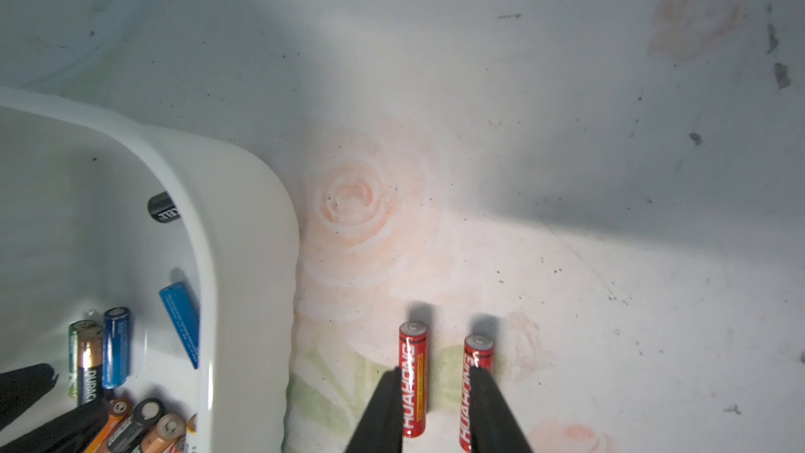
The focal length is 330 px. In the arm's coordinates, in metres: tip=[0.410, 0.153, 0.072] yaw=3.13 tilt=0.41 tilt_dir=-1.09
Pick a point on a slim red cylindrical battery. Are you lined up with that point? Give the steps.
Slim red cylindrical battery: at (414, 334)
Where the gripper would land: (451, 293)
Gap right in the picture ≈ -0.015 m
Gap up in the picture ≈ -0.015 m
Picture right, in the arm's axes = (cos(yaw), sin(yaw)) = (cos(3.13), sin(3.13)) = (-1.000, 0.012)
Picture up, in the arm's axes = (-sin(yaw), cos(yaw)) = (-0.012, -1.000)
Move = gap right × picture right + gap up × picture up = -0.015 × (-1.000, 0.012) + (-0.015) × (-0.012, -1.000) = (0.015, 0.015) m
New position = tip + move = (0.410, 0.153) + (0.015, 0.015) = (0.425, 0.168) m
Length of the move = √(0.015² + 0.015²) = 0.021 m
Lined up (within 0.02 m)? 0.021 ≥ 0.02, so no
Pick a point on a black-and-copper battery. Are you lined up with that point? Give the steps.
Black-and-copper battery: at (89, 336)
Where the gripper would land: (451, 293)
Gap right in the picture ≈ -0.203 m
Gap up in the picture ≈ -0.036 m
Picture right, in the arm's axes = (cos(yaw), sin(yaw)) = (cos(3.13), sin(3.13)) = (-1.000, 0.012)
Picture up, in the arm's axes = (-sin(yaw), cos(yaw)) = (-0.012, -1.000)
Move = gap right × picture right + gap up × picture up = -0.203 × (-1.000, 0.012) + (-0.036) × (-0.012, -1.000) = (0.203, 0.034) m
New position = tip + move = (0.410, 0.153) + (0.203, 0.034) = (0.613, 0.187) m
Length of the move = √(0.203² + 0.034²) = 0.206 m
Lined up (within 0.02 m)? 0.206 ≥ 0.02, so no
